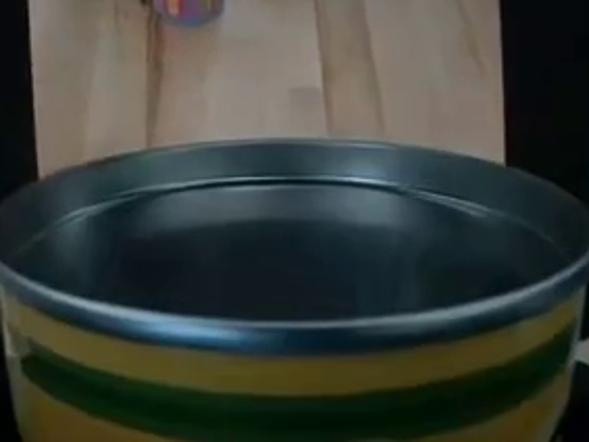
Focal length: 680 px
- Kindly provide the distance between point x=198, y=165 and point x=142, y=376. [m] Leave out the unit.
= 0.06
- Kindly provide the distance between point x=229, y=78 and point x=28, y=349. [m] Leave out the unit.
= 0.50
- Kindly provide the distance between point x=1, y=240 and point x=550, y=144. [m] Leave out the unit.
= 0.07
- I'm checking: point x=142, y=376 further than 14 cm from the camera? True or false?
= false
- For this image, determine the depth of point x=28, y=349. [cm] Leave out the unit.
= 7
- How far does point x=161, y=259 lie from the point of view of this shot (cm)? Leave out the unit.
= 10
